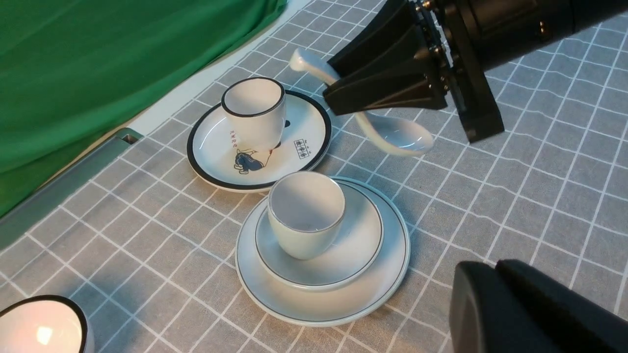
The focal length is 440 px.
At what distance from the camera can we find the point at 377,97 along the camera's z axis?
0.282 meters

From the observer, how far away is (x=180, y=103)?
0.682 metres

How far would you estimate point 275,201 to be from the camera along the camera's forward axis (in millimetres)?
414

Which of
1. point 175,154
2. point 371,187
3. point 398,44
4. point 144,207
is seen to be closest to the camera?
point 398,44

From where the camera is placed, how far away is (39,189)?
586 mm

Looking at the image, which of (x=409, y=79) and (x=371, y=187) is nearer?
(x=409, y=79)

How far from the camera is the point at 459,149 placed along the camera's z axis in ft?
1.835

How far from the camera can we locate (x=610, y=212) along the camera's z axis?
476 mm

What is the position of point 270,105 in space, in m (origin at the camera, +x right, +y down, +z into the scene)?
(-0.056, -0.095, 0.546)

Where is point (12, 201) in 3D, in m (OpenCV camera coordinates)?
(-0.386, 0.025, 0.566)

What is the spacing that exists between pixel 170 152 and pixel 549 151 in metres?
0.487

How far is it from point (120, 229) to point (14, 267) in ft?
0.398

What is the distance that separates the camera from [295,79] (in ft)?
2.277

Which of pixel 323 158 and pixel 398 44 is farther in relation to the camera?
pixel 323 158

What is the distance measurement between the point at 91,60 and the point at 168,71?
0.123 m

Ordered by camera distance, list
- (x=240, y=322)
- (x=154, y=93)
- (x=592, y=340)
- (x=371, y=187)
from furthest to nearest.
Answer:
1. (x=154, y=93)
2. (x=371, y=187)
3. (x=240, y=322)
4. (x=592, y=340)

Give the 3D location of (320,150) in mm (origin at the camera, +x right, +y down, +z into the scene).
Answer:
(6, -39, 556)

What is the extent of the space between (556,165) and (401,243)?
224 millimetres

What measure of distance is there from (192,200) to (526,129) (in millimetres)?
432

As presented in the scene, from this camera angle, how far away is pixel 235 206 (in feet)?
1.756

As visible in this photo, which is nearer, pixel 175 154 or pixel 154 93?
pixel 175 154

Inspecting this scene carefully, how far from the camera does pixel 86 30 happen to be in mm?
574

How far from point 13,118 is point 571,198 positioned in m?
0.659
